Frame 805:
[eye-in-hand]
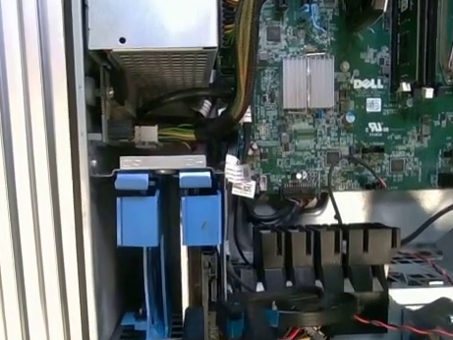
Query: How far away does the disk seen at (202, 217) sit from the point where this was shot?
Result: 20cm
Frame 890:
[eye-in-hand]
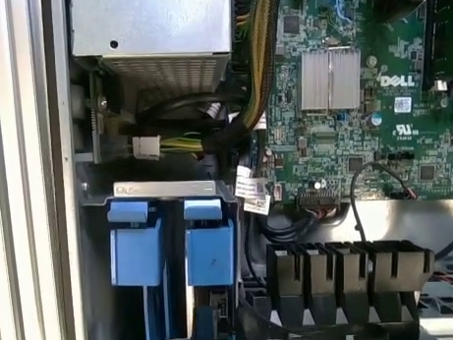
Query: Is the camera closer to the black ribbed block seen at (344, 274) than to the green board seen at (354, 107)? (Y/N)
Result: Y
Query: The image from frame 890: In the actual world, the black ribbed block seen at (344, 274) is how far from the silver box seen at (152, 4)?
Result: 19cm
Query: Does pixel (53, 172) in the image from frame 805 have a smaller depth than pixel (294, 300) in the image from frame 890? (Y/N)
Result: N
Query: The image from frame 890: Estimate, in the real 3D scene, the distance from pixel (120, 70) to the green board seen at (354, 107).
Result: 19cm
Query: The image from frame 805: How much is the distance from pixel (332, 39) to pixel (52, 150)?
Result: 27cm
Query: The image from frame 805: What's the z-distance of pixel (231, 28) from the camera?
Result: 31cm
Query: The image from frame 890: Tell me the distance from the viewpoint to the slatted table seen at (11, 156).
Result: 32cm
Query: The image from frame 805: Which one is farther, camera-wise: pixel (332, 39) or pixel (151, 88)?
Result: pixel (332, 39)
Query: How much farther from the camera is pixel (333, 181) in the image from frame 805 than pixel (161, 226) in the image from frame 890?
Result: 18cm
